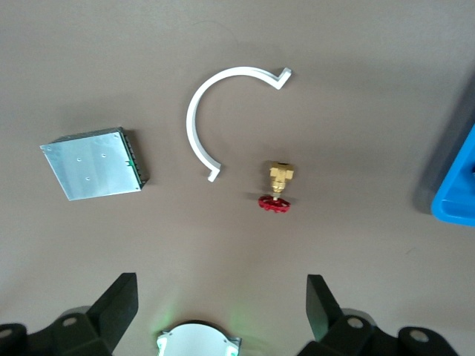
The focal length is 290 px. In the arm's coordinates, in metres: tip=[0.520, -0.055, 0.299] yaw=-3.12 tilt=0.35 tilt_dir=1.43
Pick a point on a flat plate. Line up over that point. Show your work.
Flat plate: at (94, 162)
Where the gripper would land: (244, 137)
Error right in the picture: about -0.226 m
Error up in the picture: about -0.027 m
Picture right, in the arm's axes = (cos(yaw), sin(yaw)) = (cos(-3.12), sin(-3.12)) = (-1.000, -0.022)
Picture up, in the arm's axes = (-sin(yaw), cos(yaw)) = (0.022, -1.000)
Move = error right * picture right + error up * picture up = -0.226 * (-1.000, -0.022) + (-0.027) * (0.022, -1.000) = (0.225, 0.032) m
New position = tip + move = (0.520, -0.055) + (0.225, 0.032) = (0.745, -0.023) m
Length of the move = sqrt(0.225^2 + 0.032^2) = 0.227 m
Lined up to begin with (within 0.02 m)? 0.227 >= 0.02, so no
